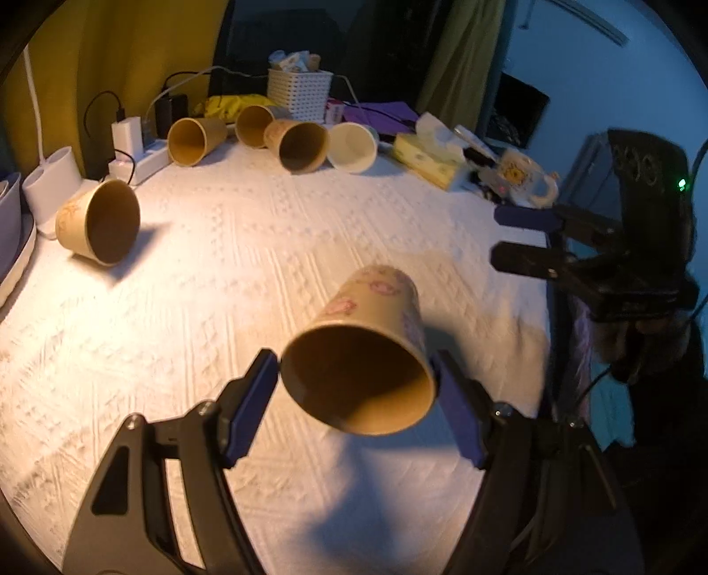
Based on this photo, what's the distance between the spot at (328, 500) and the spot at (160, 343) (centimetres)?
14.5
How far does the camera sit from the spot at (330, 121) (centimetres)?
49.1
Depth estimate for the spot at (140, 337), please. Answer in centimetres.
14.4
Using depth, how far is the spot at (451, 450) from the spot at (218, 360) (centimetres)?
16.3
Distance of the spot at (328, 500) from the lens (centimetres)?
11.4
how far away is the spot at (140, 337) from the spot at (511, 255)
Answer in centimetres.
24.4
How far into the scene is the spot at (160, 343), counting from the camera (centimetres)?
14.8
